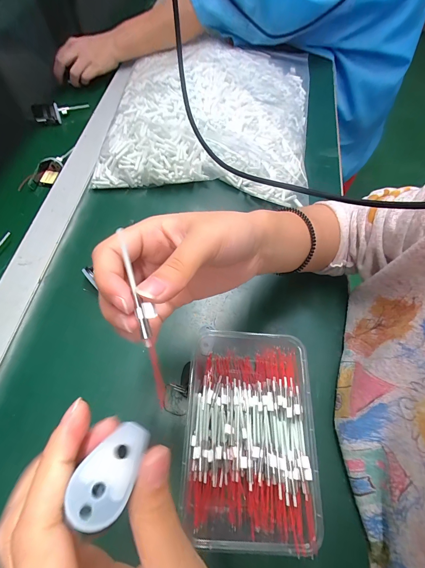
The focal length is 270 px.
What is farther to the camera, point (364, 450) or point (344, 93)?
point (344, 93)

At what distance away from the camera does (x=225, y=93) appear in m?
0.465

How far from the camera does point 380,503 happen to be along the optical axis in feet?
0.807

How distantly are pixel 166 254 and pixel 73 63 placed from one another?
551 mm

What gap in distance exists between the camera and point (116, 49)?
518mm

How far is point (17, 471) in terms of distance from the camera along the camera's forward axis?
0.909 feet

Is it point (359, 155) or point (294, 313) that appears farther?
point (359, 155)

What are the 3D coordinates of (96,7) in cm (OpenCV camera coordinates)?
(-38.6, -92.1, 90.8)

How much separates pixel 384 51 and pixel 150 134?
615mm

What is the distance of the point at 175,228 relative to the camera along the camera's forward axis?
0.165 m

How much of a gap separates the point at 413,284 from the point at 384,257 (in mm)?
34

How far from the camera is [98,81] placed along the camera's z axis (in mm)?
547

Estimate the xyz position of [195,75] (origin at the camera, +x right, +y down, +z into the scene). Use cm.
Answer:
(-2.9, -35.7, 46.8)

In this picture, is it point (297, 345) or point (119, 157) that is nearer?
point (297, 345)

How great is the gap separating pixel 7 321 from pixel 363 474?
41.1 cm

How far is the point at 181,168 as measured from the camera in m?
0.415

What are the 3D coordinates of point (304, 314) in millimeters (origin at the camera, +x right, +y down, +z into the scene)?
(116, 38, 343)

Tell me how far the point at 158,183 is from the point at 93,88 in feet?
0.960

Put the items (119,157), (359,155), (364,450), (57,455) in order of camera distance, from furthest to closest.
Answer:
(359,155) → (119,157) → (364,450) → (57,455)

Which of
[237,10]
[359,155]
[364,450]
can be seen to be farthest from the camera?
[359,155]

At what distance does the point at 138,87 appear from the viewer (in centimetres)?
46.6

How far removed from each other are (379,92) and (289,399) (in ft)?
2.672

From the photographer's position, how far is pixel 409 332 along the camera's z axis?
221 mm
